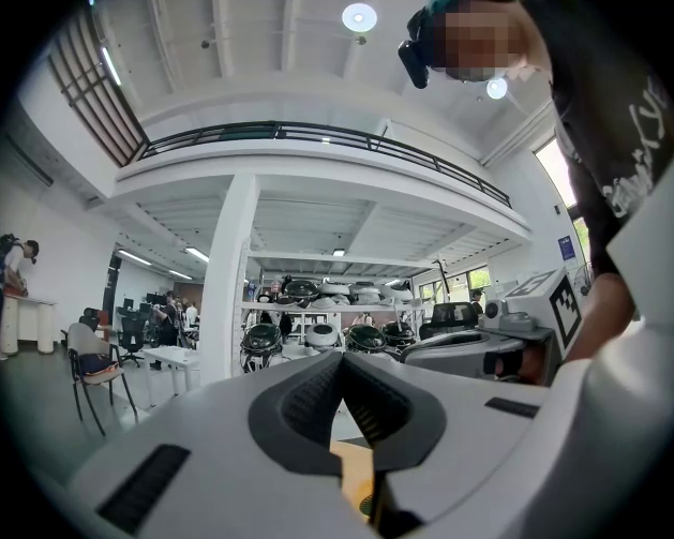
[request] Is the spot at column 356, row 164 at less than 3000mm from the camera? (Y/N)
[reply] Y
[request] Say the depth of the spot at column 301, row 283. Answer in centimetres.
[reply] 139.6cm
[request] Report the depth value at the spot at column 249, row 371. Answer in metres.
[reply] 0.968m
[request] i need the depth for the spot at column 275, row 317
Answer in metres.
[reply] 1.774m
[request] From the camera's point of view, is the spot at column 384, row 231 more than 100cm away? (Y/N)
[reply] Y
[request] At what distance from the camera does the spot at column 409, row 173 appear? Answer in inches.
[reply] 65.5in
